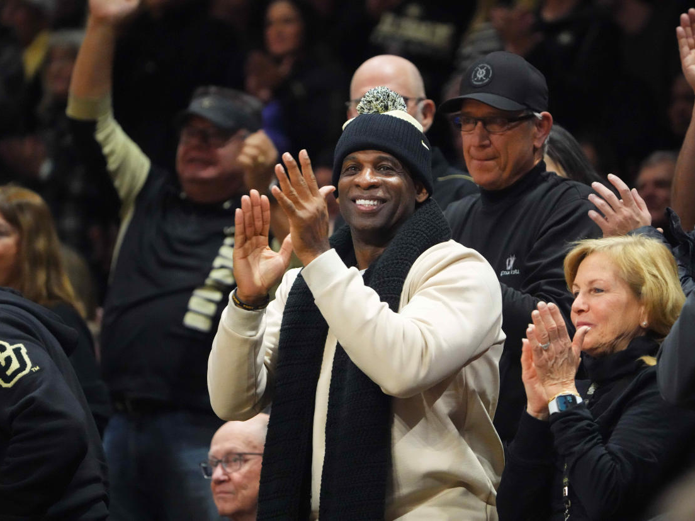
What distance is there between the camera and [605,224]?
686 cm

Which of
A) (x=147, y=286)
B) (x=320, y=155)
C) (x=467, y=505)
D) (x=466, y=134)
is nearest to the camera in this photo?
(x=467, y=505)

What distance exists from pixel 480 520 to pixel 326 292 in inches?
28.2

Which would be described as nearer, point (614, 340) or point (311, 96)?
point (614, 340)

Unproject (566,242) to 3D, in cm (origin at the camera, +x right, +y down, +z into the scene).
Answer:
(69, -6, 717)

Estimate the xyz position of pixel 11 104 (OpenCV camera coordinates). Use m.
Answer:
(-2.22, -1.04, 15.12)

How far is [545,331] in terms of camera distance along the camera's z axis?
5.76 metres

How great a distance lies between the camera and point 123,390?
940 centimetres

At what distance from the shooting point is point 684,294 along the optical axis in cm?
612

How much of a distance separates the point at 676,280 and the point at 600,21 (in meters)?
5.87

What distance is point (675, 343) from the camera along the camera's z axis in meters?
5.12

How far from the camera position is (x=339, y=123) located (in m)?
13.1

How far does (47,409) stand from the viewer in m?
5.93

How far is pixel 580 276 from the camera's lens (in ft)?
20.1

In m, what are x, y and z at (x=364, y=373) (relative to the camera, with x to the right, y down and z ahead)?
(0.04, 0.28, 5.59)

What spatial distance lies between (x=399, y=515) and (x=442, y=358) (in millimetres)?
426

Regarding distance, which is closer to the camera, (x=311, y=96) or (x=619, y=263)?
(x=619, y=263)

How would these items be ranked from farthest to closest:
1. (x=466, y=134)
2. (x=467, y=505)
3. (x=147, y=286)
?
(x=147, y=286) > (x=466, y=134) > (x=467, y=505)

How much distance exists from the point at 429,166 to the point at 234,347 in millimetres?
770

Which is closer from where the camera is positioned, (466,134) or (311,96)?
(466,134)

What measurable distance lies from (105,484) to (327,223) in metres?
1.33

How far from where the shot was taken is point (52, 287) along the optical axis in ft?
29.0

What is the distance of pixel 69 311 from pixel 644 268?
326 centimetres
